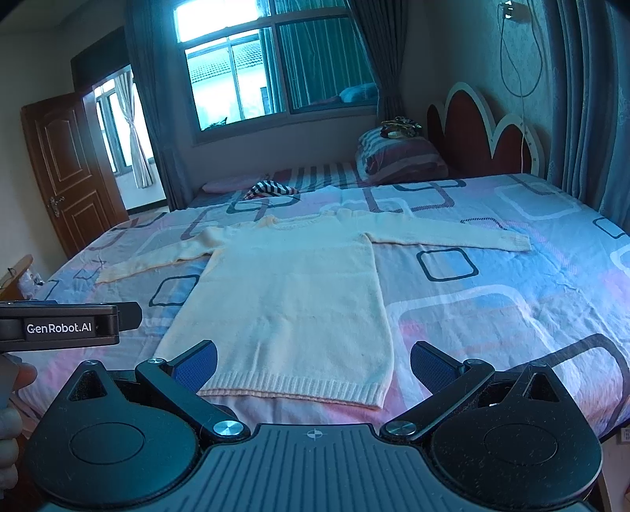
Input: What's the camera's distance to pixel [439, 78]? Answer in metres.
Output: 1.79
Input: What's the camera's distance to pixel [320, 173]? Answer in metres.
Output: 2.12
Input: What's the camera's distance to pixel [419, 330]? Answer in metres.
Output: 0.41
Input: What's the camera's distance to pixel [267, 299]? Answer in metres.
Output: 0.52
